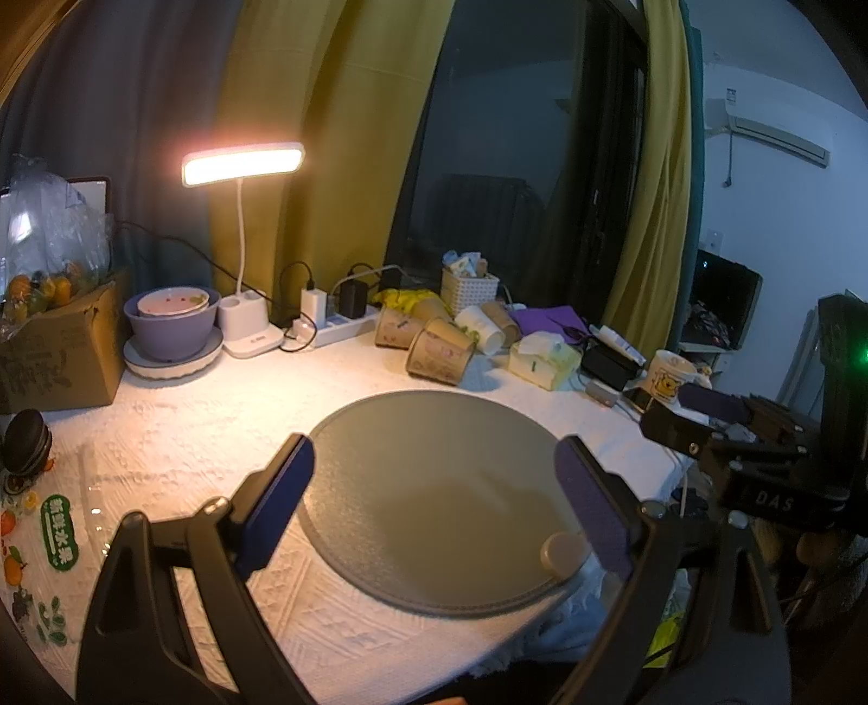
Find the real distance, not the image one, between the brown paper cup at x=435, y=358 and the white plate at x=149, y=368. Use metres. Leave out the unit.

0.415

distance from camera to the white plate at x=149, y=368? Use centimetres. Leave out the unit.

32.9

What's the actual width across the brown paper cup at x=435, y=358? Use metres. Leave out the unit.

0.085

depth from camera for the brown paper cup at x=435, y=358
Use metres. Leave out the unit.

0.481

